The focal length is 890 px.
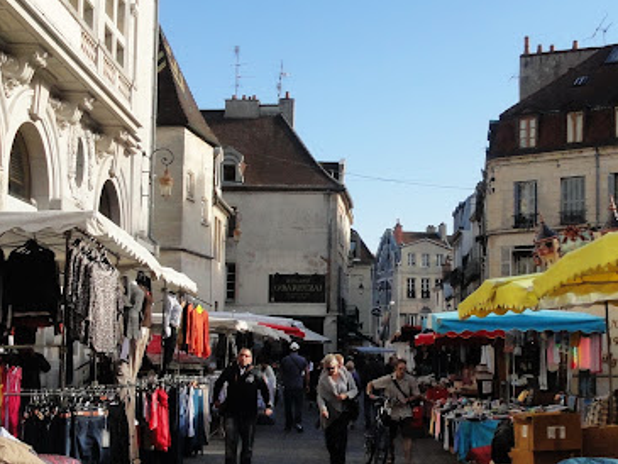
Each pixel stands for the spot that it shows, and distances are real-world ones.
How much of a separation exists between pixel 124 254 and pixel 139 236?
13.8 meters

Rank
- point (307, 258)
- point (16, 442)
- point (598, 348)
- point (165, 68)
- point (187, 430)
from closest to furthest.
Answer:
point (16, 442)
point (187, 430)
point (598, 348)
point (165, 68)
point (307, 258)

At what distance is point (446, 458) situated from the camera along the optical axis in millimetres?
15583

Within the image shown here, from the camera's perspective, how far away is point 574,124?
3890 cm

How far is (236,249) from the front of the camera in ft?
155

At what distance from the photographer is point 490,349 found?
2962 centimetres

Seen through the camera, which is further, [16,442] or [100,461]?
[100,461]

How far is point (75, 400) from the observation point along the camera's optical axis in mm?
8873

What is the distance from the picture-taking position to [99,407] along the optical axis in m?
8.91

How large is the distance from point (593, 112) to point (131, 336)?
105 feet

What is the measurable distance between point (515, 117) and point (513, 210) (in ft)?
14.5

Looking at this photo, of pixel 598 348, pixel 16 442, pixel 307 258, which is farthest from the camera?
pixel 307 258

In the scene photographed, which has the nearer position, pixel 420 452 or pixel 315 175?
pixel 420 452

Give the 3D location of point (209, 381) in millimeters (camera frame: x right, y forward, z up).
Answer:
(-1854, 16795, -2834)

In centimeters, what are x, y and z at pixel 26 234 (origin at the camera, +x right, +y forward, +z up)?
(-252, 831, -4)

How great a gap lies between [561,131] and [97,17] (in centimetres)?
2473

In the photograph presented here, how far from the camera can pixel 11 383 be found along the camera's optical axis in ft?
29.0

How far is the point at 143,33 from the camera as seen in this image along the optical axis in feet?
78.0

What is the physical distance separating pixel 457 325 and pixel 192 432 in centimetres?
511

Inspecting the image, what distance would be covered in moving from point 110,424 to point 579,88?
3525 centimetres

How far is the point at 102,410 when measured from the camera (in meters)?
8.57

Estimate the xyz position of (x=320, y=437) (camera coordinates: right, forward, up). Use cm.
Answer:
(28, 1962, -461)

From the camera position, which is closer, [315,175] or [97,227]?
[97,227]
